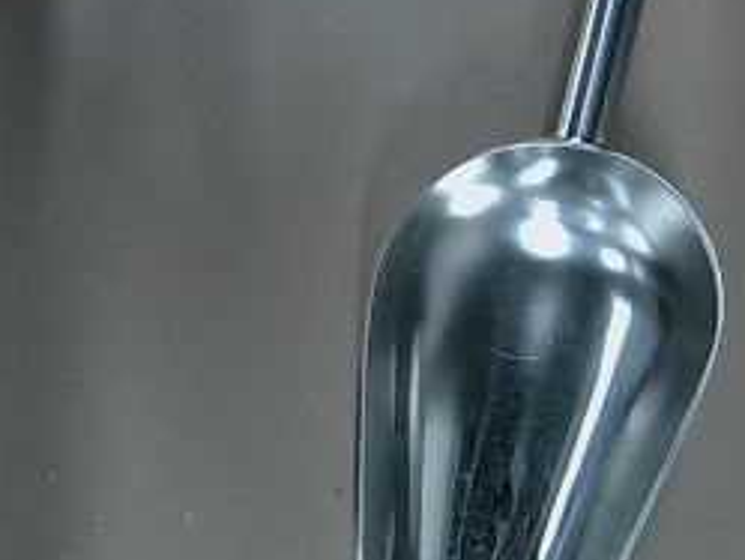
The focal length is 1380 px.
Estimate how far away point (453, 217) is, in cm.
38.8
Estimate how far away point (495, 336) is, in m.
0.393
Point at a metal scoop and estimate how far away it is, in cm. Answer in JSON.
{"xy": [543, 312], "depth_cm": 39.1}
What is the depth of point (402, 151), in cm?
42.8
